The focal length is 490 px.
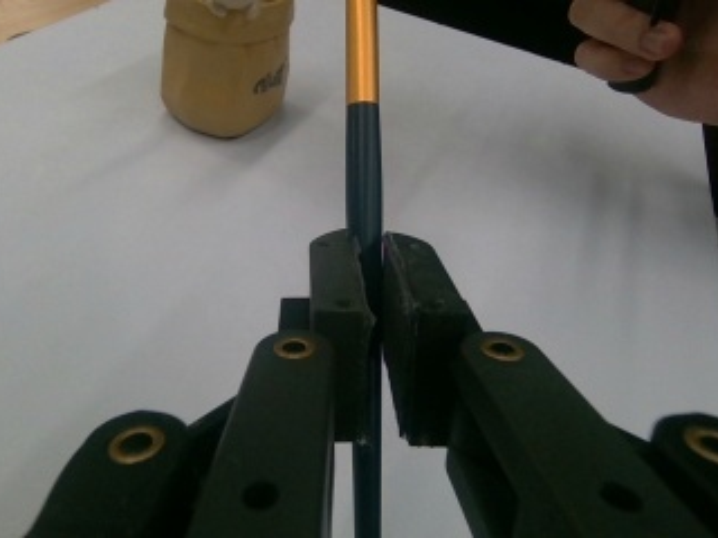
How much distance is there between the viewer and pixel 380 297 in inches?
3.87

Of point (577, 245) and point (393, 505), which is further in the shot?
point (577, 245)

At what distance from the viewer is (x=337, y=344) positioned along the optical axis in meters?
0.077

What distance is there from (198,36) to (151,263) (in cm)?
12.8

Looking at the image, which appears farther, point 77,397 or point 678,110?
point 678,110

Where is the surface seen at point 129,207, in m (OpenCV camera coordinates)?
(-0.122, -0.033, 0.247)

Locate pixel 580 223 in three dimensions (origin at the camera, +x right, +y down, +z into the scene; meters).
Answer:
(0.138, -0.029, 0.318)

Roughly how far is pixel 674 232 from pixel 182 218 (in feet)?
1.005

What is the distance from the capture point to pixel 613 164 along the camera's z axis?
1.217ft

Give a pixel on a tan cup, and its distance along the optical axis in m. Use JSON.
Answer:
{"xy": [227, 61], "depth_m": 0.266}

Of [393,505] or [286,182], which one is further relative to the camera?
[286,182]

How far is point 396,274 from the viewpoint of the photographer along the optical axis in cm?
8.9

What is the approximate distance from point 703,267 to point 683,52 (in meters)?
0.126

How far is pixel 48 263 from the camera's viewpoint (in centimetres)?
21.4

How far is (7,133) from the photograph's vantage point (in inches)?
10.46

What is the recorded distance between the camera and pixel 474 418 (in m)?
0.074

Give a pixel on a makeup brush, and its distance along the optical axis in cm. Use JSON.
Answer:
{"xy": [362, 135], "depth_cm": 9.7}

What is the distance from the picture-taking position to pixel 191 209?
0.255 m

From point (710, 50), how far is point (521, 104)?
14.3 centimetres
